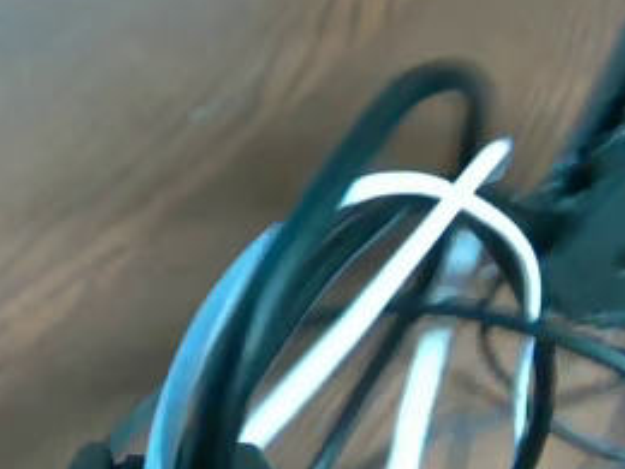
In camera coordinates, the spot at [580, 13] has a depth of 0.63 meters.
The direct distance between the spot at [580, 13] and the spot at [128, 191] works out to 0.38 meters.
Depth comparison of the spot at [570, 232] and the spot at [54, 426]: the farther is the spot at [54, 426].
